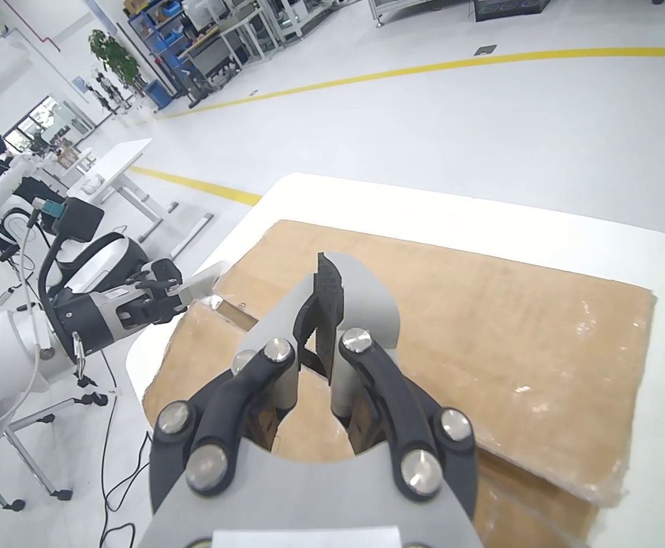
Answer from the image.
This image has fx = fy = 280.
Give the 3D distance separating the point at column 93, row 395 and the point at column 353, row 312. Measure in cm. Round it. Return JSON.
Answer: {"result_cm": 201}
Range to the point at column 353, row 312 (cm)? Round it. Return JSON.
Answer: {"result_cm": 10}
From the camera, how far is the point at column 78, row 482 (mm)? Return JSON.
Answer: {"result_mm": 1182}
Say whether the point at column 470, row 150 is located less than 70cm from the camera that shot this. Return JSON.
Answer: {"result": false}
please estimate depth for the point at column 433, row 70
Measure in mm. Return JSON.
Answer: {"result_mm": 1915}
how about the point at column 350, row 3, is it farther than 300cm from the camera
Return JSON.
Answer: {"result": true}
